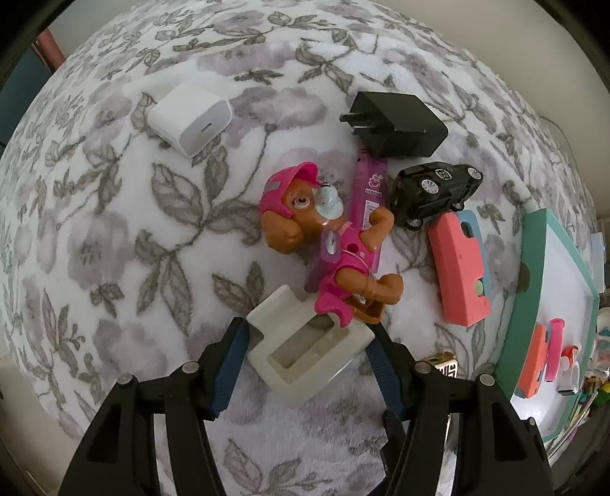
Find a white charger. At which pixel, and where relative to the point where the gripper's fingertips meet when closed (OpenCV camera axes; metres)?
(191, 119), offset (-0.063, -0.115, -0.028)

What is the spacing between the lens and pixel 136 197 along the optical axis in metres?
0.119

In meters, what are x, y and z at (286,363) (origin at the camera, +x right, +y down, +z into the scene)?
(-0.008, 0.046, 0.100)

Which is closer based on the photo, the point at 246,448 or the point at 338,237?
the point at 338,237

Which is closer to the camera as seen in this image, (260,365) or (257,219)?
(260,365)

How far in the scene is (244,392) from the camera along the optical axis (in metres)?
0.114

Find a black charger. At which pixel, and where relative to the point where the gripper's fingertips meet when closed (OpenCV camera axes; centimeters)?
[396, 125], offset (4.7, -10.4, -3.2)

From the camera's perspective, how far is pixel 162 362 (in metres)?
0.111

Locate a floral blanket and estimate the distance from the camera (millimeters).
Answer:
(114, 229), 115 millimeters

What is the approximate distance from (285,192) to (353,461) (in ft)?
0.556

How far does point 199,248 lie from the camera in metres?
0.120

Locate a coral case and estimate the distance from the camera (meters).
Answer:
(458, 267), 0.111 meters

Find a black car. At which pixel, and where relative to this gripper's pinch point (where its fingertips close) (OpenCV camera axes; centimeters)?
(434, 191), offset (6.5, -7.0, -3.1)

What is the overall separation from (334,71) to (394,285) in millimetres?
168

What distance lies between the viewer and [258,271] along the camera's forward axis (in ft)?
0.398

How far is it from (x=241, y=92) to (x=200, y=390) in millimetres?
180

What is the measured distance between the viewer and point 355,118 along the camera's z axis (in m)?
0.110

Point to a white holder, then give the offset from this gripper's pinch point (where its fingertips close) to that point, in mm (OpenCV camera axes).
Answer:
(305, 348), offset (1, 4, -29)

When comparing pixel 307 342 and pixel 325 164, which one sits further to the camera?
pixel 325 164

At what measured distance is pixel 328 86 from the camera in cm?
13.8

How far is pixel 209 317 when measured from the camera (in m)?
0.116

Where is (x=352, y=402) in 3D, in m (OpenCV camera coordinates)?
(0.029, 0.082, 0.118)

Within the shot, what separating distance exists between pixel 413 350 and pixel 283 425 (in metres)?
0.090
